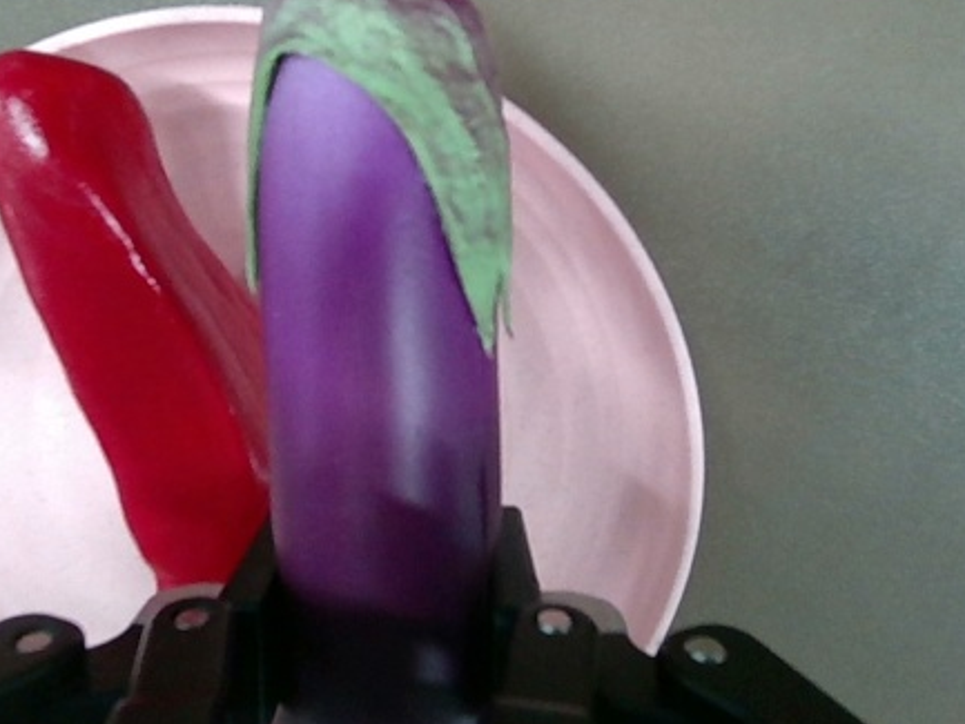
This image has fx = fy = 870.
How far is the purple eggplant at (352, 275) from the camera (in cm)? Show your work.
Physical span ~ 3.3 cm
Opposite edges: (255, 275), (507, 275)
Apparent span = 507 - 255 = 252 px
Distance from the camera = focal length * physical span / apparent span = 870 * 3.3 / 252 = 11.4 cm
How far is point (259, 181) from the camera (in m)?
0.111
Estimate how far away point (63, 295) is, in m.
0.152
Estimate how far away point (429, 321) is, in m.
0.110
